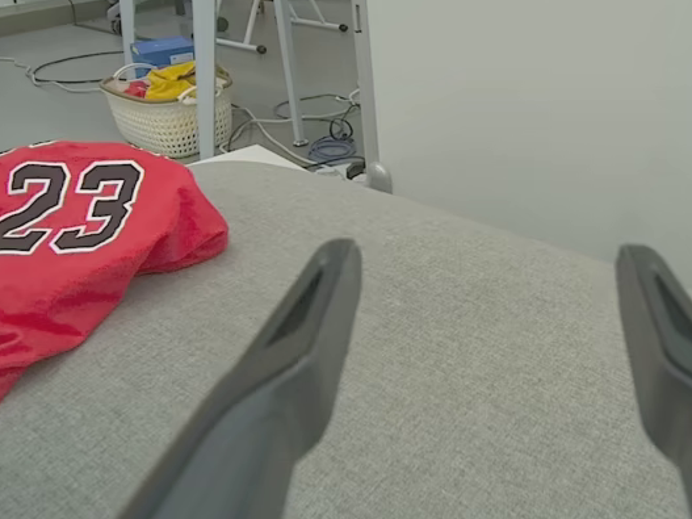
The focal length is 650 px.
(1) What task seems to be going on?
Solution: The robot seems to be handling clothes, perhaps folding or sorting them.
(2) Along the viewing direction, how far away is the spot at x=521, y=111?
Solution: 26.3 in
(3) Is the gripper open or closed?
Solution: The gripper is open.
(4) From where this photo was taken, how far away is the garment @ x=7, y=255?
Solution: 17.2 in
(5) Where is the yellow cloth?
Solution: In the basket on the floor
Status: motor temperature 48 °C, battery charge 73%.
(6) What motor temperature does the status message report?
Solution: 48 °C
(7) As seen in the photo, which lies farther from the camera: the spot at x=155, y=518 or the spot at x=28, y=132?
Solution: the spot at x=28, y=132
